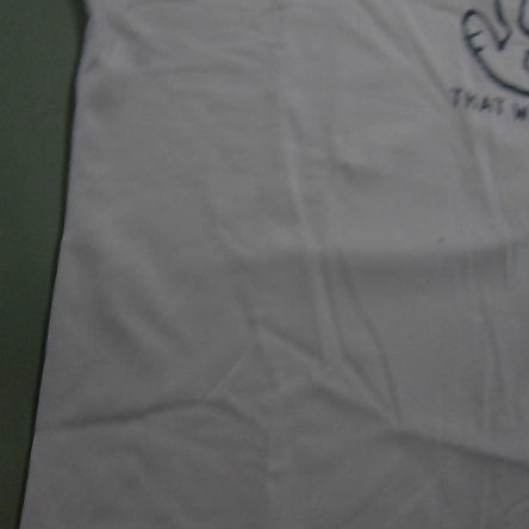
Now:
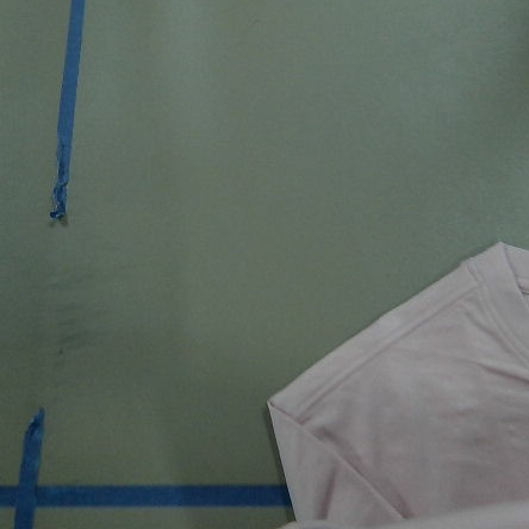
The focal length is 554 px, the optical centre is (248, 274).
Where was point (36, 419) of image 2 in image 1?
out of view
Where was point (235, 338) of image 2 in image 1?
out of view
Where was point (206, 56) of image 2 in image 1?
out of view
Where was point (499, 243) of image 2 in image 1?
out of view
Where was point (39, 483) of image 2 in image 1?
out of view
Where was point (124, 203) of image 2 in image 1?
out of view
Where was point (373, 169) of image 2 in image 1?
out of view
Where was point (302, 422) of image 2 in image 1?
out of view
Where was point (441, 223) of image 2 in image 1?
out of view
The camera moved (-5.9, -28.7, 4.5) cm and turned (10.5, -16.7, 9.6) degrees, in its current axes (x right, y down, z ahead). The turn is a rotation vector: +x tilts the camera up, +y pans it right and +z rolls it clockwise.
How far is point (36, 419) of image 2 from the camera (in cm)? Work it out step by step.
Match in image 1: out of view, so can't triangulate
Depth ≈ 29.2 cm
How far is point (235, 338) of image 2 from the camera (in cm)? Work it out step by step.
Match in image 1: out of view, so can't triangulate
Depth ≈ 30.0 cm
